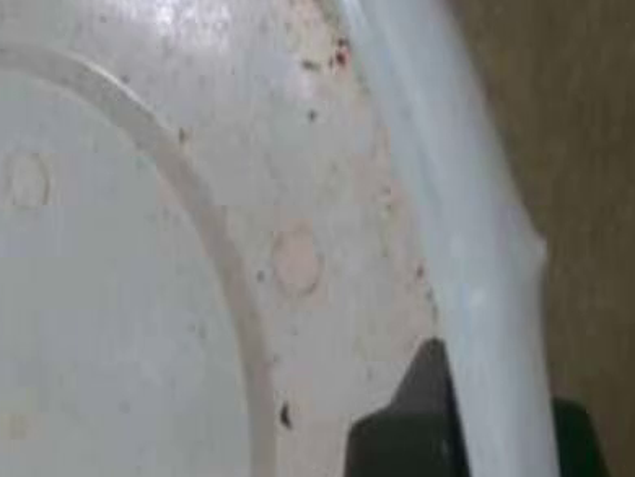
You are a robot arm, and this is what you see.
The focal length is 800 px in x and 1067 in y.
Input: Of the two, pixel (417, 433) and pixel (580, 118), which one is farther back?
Output: It would be pixel (580, 118).
Input: In this photo, does pixel (147, 20) lie less than 30cm from the point the shot was taken from?
Output: Yes
Input: How far from the camera would you say pixel (297, 430) is in cm? A rough figure will do.
Output: Estimated at 16cm.
Input: Tell me how far into the scene pixel (205, 80) sits, measured from the camera. Give it in cm. A rough figure will do.
Output: It's about 17cm away.
